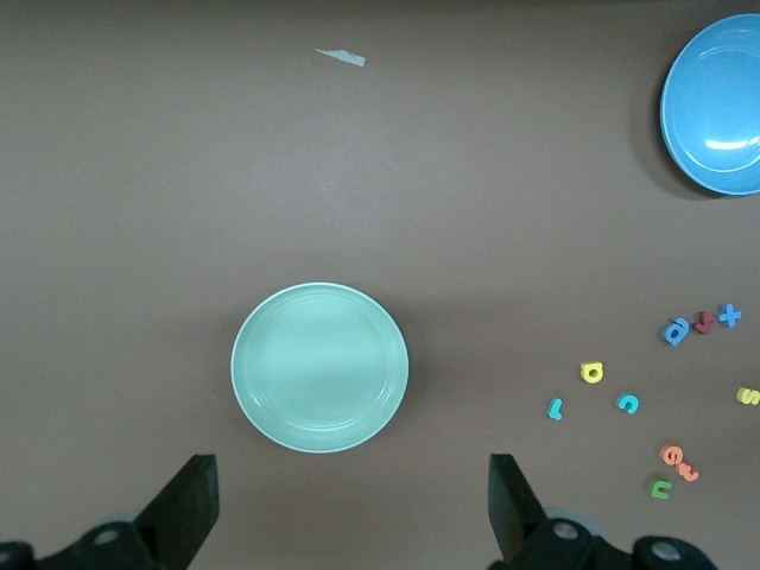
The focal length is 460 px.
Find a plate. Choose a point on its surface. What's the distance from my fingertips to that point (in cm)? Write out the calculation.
Where the fingertips would meet: pixel (354, 464), depth: about 16.4 cm
Plate: pixel (321, 361), depth: about 53.7 cm
Forward = object depth - fingertip depth = 53.7 - 16.4 = 37.3 cm
Right of the fingertips: about -6.2 cm
Down from the fingertips: about 2.1 cm
Straight-line distance = sqrt(forward^2 + right^2 + down^2) = sqrt(37.3^2 + (-6.2)^2 + 2.1^2) = 37.9 cm
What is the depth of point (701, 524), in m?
0.604
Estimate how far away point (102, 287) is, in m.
0.513
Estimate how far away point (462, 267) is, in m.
0.541
